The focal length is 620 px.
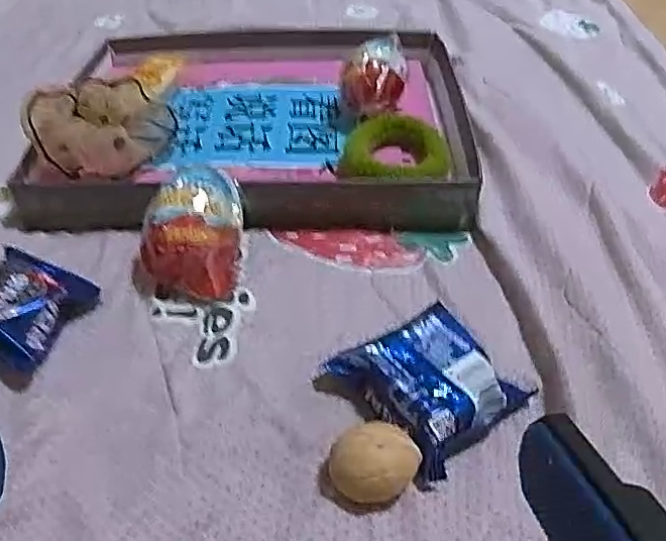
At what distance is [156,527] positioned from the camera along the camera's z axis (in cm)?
22.1

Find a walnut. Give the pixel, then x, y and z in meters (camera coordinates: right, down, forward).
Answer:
(374, 465), at (0.017, 0.073, 0.224)

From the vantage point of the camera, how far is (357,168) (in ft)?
1.270

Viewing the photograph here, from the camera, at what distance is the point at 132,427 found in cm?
26.1

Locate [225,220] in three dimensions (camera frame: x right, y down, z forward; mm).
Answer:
(-57, -26, 326)

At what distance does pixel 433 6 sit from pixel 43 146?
433 mm

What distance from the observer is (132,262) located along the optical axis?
0.354 meters

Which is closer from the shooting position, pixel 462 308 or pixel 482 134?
pixel 462 308

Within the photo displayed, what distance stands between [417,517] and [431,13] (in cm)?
52.2

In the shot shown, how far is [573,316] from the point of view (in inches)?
12.12

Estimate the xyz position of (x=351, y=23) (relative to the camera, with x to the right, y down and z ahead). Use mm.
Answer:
(22, -244, 584)

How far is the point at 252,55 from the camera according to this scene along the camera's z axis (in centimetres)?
53.3

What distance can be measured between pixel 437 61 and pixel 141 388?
1.226 ft

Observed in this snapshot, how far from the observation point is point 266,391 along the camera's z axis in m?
0.276

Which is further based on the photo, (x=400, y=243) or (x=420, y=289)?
(x=400, y=243)

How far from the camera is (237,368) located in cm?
28.8

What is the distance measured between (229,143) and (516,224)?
21.0 cm

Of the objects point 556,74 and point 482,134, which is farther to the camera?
point 556,74
